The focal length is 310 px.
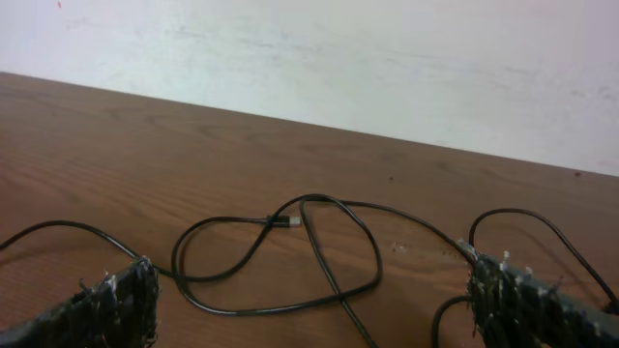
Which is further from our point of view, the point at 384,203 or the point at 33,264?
the point at 384,203

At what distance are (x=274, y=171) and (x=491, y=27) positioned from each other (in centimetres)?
40.3

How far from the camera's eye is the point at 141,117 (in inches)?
23.19

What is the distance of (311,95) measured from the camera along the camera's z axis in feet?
1.959

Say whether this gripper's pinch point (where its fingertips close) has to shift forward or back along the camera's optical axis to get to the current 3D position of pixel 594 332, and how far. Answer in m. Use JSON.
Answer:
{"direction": "back", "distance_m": 0.039}

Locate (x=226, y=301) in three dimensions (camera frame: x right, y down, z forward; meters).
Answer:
(-0.070, 0.112, 0.273)

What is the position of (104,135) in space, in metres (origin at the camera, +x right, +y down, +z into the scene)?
(-0.334, -0.061, 0.516)

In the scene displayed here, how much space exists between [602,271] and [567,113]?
0.288 metres

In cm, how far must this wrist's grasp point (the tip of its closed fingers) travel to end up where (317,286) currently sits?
21.2

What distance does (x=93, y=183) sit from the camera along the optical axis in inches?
15.80

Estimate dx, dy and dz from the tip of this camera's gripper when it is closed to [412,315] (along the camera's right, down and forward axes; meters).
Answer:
(0.093, 0.091, 0.180)

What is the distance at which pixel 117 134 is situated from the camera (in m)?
0.520

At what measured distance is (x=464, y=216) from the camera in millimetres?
409

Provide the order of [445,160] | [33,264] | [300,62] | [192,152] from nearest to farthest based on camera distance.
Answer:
[33,264] < [192,152] < [445,160] < [300,62]

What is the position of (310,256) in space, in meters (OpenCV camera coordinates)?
(0.004, 0.087, 0.326)

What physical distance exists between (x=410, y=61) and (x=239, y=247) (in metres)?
0.416

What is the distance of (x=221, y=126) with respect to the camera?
58.4 cm

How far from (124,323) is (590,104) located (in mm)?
673

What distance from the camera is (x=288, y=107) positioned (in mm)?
619

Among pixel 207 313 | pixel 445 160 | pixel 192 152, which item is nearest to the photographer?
pixel 207 313

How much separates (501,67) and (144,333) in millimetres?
591

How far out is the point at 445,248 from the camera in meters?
0.351

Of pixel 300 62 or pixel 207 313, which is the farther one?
pixel 300 62

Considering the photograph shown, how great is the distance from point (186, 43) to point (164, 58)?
0.063 meters

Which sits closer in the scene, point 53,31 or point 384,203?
point 384,203

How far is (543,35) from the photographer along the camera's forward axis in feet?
1.548

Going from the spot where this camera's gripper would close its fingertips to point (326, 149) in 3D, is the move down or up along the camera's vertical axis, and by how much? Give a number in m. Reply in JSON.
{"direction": "up", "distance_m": 0.075}
